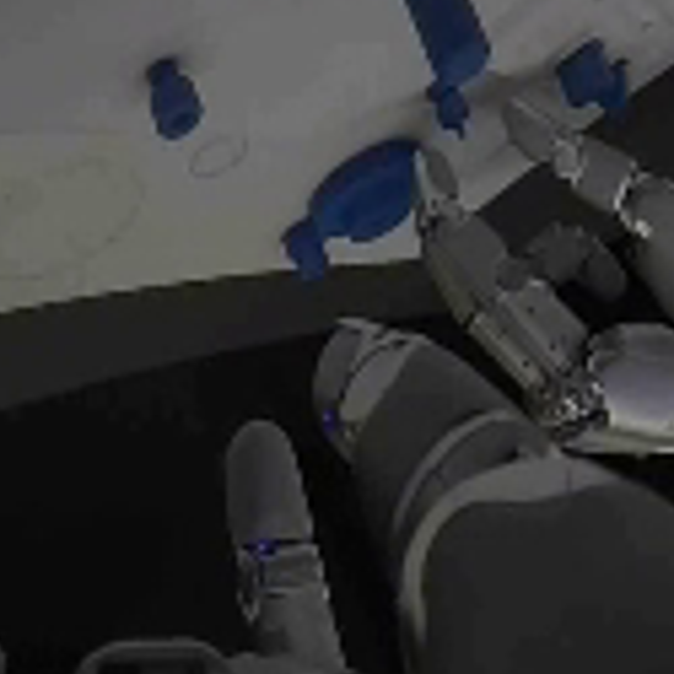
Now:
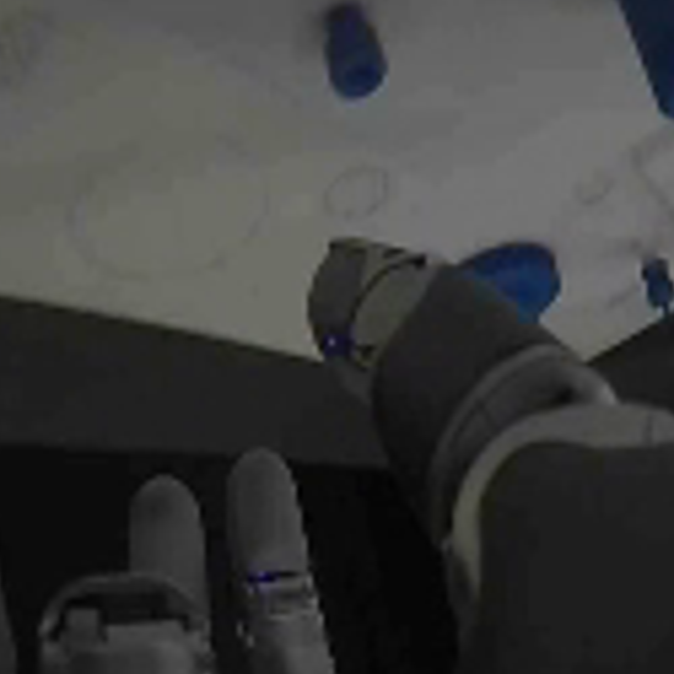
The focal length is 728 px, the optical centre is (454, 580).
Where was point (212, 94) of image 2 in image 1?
[72, 139]
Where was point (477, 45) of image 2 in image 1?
[286, 39]
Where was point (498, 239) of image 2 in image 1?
[361, 147]
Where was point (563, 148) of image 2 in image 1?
[397, 69]
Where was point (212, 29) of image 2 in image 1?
[55, 117]
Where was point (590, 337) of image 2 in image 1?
[476, 188]
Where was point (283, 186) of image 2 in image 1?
[151, 174]
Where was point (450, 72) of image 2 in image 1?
[268, 64]
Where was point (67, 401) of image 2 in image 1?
[7, 375]
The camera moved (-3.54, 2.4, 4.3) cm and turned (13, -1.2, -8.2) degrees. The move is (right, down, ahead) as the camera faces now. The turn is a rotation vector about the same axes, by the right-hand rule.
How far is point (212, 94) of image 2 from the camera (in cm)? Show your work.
Same point in image 1: (72, 139)
Lens distortion: too large to triangulate
Estimated depth ≈ 16.7 cm
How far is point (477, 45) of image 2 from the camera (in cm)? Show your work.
Same point in image 1: (286, 39)
Lens distortion: too large to triangulate
Estimated depth ≈ 16.9 cm
